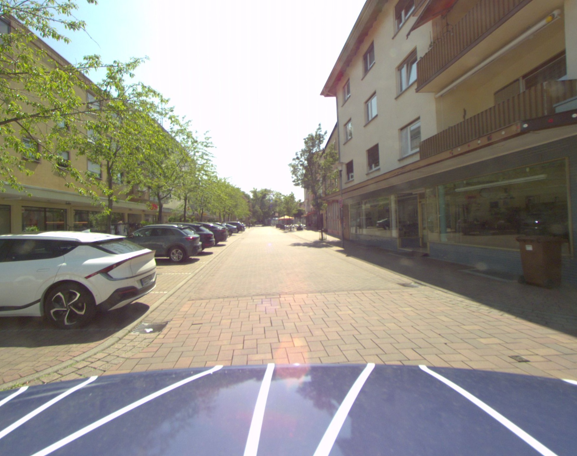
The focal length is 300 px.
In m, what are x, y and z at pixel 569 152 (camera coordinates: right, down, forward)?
(5.79, -1.57, 6.38)

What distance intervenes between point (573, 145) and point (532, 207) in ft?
27.6

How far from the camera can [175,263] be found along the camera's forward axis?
11.8m

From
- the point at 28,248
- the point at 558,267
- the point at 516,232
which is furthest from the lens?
the point at 516,232

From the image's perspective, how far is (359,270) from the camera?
10298mm

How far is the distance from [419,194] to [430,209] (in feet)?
4.68

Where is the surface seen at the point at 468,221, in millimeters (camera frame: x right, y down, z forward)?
(8217, -305, 14045)

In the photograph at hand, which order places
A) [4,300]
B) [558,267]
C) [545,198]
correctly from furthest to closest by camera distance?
[545,198] > [558,267] > [4,300]

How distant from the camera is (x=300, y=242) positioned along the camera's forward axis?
73.3 ft

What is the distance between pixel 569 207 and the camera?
648cm

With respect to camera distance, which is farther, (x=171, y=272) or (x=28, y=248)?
(x=171, y=272)

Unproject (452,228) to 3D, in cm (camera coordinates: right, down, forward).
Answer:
(754, -1, 1408)

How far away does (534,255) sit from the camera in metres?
6.38

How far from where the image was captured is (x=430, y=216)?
14.0 m

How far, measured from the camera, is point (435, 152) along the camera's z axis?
9.90 meters

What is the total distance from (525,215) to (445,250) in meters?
5.83

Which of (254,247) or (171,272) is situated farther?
(254,247)

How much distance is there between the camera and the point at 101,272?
4840 millimetres

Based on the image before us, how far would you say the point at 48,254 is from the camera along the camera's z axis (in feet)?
15.3

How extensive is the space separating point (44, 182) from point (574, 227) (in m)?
23.6

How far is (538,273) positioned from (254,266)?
823 cm

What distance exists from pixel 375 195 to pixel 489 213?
510 centimetres

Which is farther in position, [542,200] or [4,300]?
[542,200]
